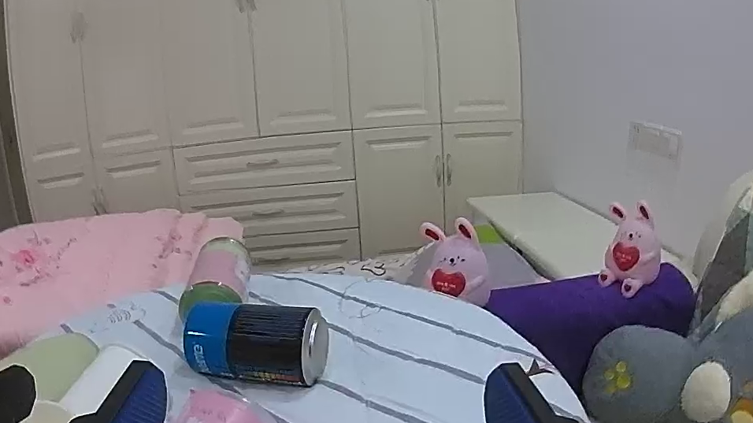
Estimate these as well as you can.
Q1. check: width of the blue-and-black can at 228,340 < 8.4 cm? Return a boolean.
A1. True

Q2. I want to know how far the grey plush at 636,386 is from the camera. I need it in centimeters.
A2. 62.0 cm

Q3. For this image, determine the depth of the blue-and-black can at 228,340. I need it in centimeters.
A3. 37.7 cm

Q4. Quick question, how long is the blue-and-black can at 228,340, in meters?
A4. 0.119 m

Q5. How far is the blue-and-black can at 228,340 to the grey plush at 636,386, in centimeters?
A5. 63.0 cm

